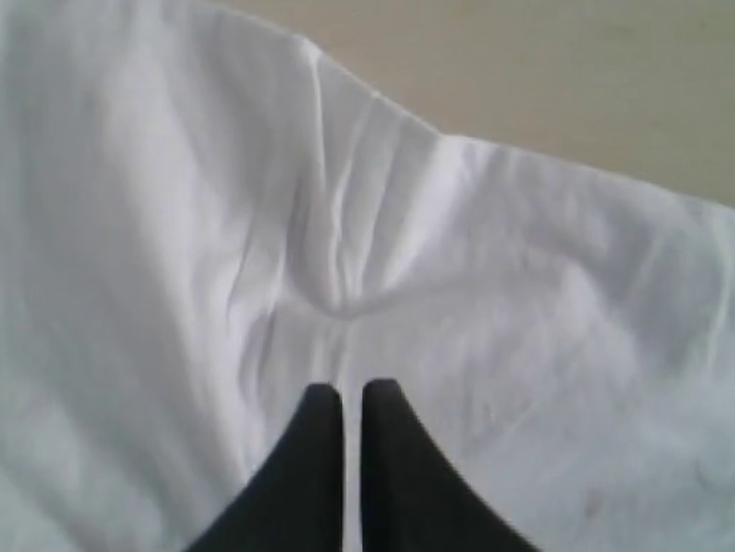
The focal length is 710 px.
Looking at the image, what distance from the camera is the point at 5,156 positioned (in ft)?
0.71

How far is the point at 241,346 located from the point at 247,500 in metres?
0.12

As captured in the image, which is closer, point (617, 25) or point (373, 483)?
point (373, 483)

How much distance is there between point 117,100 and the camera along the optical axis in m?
0.21

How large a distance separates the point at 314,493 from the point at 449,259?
118 mm

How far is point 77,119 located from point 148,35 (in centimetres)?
3.3

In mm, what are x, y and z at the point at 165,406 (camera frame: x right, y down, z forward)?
(-57, 37, 203)

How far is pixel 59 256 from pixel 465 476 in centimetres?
13.2

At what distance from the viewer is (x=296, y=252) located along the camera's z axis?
201mm

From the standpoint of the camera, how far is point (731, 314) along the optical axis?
7.18 inches

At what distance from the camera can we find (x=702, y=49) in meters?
0.19

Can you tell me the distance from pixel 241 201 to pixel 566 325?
0.10 meters

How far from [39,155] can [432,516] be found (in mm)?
185

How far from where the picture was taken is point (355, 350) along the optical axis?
19.6 centimetres

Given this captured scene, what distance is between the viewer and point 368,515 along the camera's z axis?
9.6 cm

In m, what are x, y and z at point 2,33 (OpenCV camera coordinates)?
(-0.114, -0.076, 0.219)

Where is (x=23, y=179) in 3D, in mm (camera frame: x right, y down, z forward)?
(-105, -29, 216)

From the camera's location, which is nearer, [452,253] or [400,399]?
[400,399]

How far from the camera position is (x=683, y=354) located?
183 mm

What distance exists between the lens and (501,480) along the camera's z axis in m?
0.19
